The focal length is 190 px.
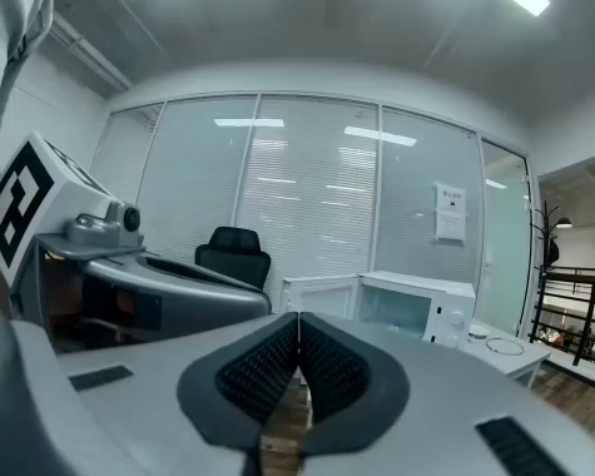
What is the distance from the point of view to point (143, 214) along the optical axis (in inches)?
57.59

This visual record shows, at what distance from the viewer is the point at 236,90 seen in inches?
55.94

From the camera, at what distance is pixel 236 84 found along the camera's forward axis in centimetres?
143.2

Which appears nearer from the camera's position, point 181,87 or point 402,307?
point 402,307

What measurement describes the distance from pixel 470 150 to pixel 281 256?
1974 millimetres

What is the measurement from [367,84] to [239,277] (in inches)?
77.23

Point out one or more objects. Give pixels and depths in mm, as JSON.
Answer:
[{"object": "microwave", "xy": [411, 311], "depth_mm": 794}]

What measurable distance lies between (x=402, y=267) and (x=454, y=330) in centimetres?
94.2

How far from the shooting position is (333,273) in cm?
135.8

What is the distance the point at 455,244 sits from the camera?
129.9 centimetres

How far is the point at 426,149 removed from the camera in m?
1.331

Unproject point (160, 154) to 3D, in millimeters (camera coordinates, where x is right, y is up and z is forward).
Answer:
(-1292, 756, 1468)

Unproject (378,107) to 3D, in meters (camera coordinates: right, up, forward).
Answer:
(0.712, 1.132, 1.353)

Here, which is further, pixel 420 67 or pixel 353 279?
pixel 420 67

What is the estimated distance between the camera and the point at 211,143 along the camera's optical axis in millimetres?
1436

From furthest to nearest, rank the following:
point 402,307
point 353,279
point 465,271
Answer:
point 465,271 → point 402,307 → point 353,279

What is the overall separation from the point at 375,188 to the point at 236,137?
121.0 centimetres

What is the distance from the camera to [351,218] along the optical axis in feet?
4.463
